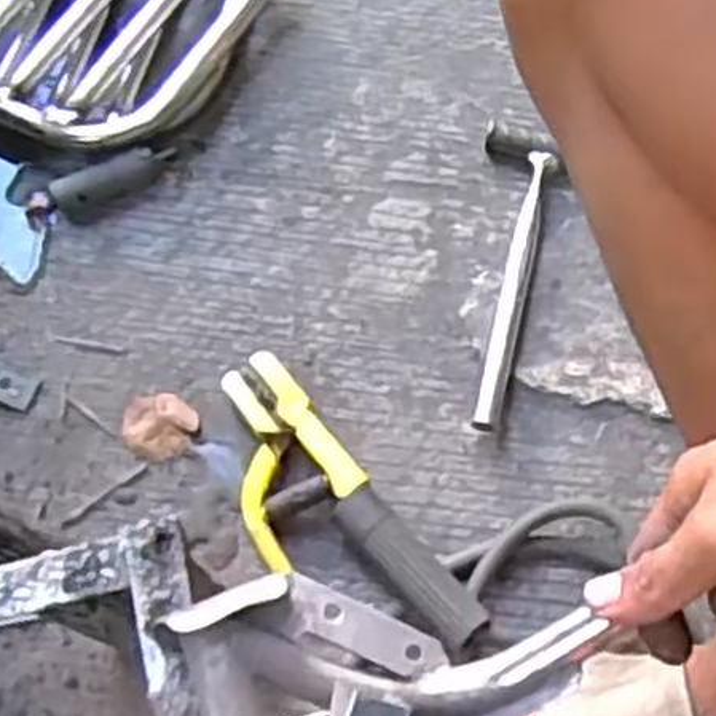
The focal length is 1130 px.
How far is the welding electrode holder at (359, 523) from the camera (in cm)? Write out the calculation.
Edges: (239, 368), (470, 649)
Real span ~ 24.5 cm
Apparent span = sqrt((470 - 239)**2 + (649 - 368)**2) = 364 px
Depth = focal length * real span / apparent span = 1130 * 24.5 / 364 = 76.1 cm
